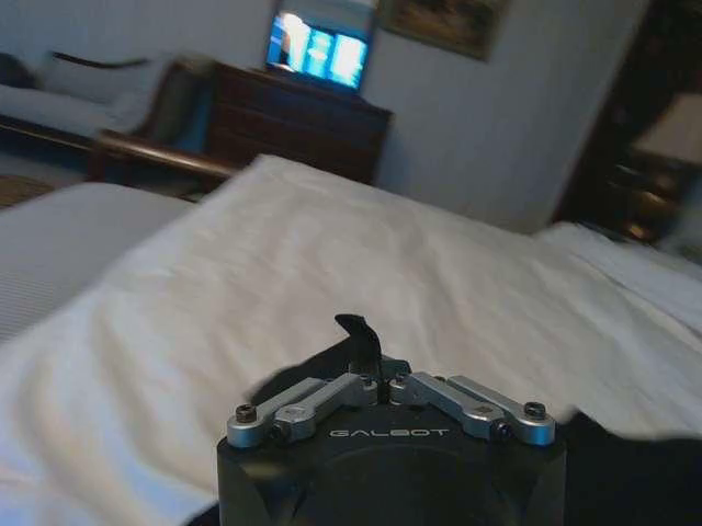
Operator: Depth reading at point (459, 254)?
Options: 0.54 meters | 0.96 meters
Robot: 0.96 meters
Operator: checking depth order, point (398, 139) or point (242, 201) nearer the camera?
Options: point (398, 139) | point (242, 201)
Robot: point (242, 201)
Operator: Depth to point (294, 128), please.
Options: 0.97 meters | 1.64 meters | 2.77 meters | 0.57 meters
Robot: 2.77 meters
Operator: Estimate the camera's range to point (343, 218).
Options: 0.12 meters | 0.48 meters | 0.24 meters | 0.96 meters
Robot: 0.96 meters
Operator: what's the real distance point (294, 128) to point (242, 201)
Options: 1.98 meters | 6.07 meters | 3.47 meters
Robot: 1.98 meters
